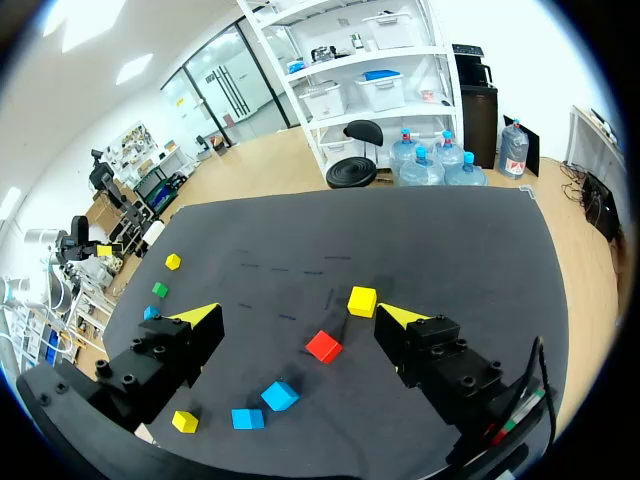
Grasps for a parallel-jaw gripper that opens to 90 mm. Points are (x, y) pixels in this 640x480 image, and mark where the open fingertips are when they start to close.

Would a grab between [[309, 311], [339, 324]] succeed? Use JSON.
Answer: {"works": false, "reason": "misses"}

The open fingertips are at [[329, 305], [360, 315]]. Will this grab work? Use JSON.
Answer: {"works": false, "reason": "finger_hits_object"}

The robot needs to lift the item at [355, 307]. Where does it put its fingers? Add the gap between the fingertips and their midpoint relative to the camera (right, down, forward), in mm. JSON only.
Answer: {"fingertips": [[346, 301], [382, 308]], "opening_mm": 53, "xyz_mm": [78, 97, 266]}

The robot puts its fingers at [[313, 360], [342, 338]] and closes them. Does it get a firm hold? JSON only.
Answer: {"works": true}

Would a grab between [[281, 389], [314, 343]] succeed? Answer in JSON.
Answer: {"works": false, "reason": "finger_hits_object"}

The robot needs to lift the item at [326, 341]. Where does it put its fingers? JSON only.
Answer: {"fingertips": [[313, 363], [340, 334]]}

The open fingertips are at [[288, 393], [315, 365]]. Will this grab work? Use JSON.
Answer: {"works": false, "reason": "finger_hits_object"}

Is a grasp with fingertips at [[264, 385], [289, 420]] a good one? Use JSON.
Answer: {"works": true}

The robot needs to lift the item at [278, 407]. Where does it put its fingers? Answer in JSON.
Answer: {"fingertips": [[267, 378], [308, 410]]}

